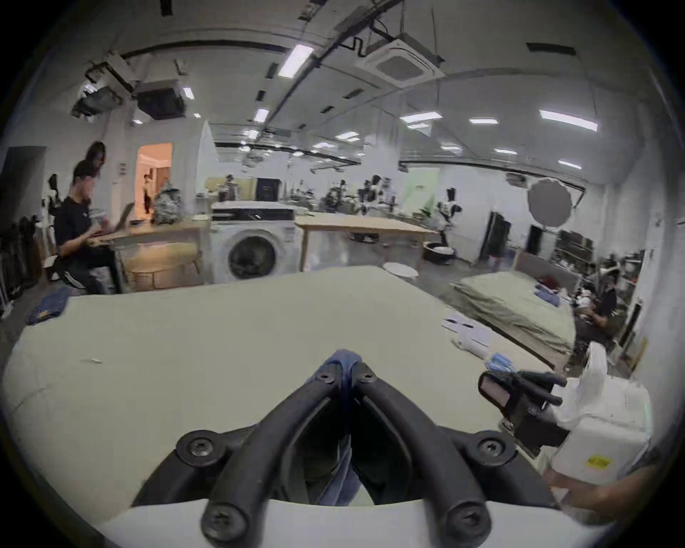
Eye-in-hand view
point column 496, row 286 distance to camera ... 1605 mm
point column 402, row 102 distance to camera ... 5332 mm
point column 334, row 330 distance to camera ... 620 mm
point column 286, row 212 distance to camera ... 1331 mm
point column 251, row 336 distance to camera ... 529 mm
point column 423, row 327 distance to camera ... 688 mm
